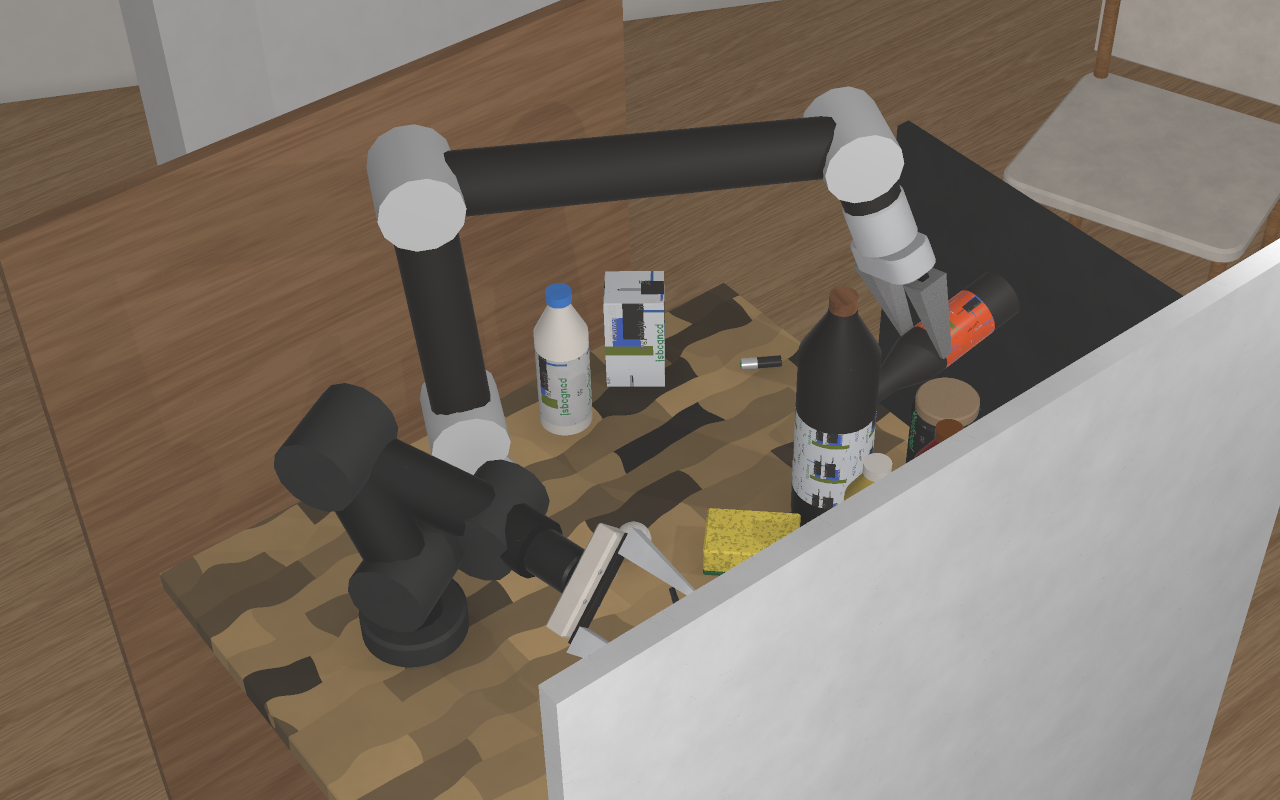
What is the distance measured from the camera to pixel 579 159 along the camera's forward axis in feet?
6.189

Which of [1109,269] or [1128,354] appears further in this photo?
[1109,269]

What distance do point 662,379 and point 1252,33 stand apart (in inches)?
64.11

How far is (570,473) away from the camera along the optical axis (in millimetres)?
2200

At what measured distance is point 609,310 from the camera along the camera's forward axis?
222.5 centimetres

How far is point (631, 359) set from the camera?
227.7 centimetres

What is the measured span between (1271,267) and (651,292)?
872 millimetres

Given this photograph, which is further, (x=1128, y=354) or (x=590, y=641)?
(x=590, y=641)

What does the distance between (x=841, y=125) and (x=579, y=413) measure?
1.585 ft

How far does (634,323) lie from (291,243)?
1.379 feet

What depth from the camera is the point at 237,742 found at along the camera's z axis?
106.07 inches

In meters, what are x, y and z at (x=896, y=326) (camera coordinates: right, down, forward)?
(0.296, -0.085, 2.181)

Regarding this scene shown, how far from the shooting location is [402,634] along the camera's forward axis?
198.0 centimetres

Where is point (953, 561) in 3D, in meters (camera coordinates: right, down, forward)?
(0.240, 0.123, 1.443)

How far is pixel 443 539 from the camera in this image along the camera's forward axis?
6.430 feet

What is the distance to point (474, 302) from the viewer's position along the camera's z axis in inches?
98.62

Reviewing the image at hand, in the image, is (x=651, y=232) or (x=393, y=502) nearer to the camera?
(x=393, y=502)
